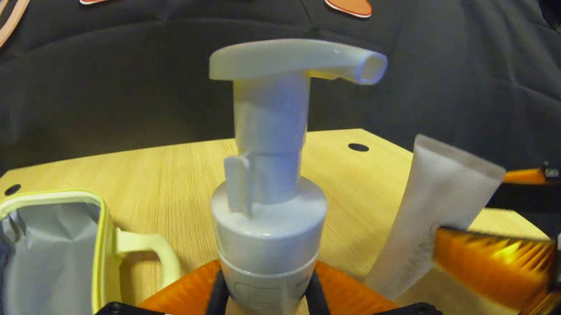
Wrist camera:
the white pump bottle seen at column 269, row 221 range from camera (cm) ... 7.8
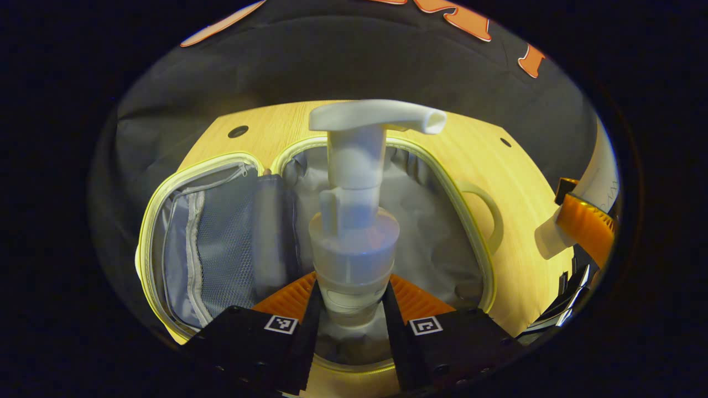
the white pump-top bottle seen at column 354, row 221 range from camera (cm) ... 8.3
